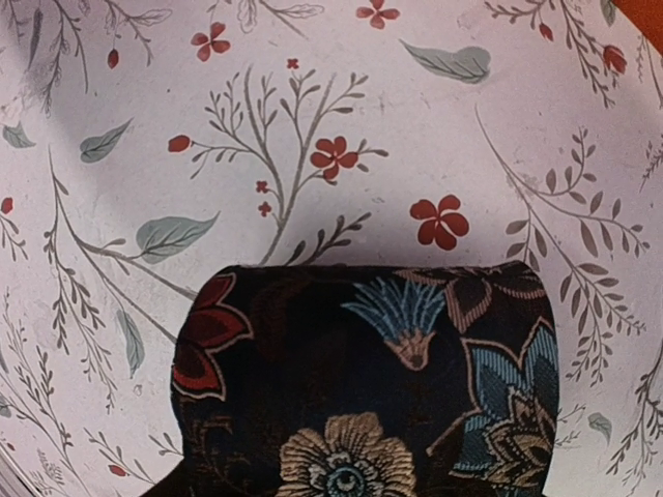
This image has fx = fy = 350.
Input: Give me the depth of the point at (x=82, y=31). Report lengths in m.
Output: Somewhere near 0.102 metres.
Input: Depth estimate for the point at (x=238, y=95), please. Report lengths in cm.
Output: Depth: 10.0 centimetres.
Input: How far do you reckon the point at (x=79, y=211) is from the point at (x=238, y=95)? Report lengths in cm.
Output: Around 7.5 centimetres.
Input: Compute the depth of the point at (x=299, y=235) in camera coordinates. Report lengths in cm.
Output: I'd say 10.3 centimetres.
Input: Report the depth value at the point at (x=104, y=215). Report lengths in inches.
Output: Approximately 4.3 inches.
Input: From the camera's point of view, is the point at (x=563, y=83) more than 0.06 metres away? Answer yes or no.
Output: Yes.
